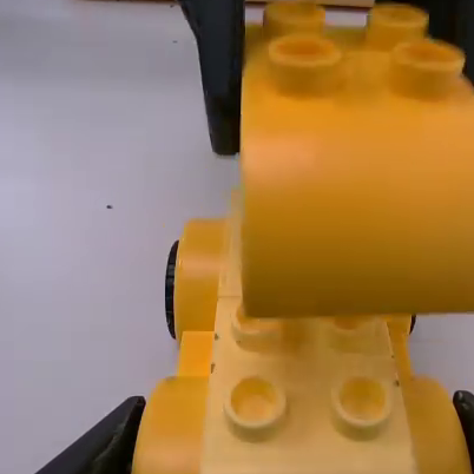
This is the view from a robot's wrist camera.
Query: Report the horizontal and vertical correction that brings the gripper in line with the black wheel at (175, 247).
a) right by 0.031m / up by 0.024m
b) left by 0.031m / down by 0.024m
c) right by 0.031m / down by 0.024m
d) left by 0.031m / up by 0.024m
Result: d
Query: The black wheel at (175, 247): still ahead of the fingertips after they advance 0.07m in the direction they face?
a) No
b) Yes
Result: a
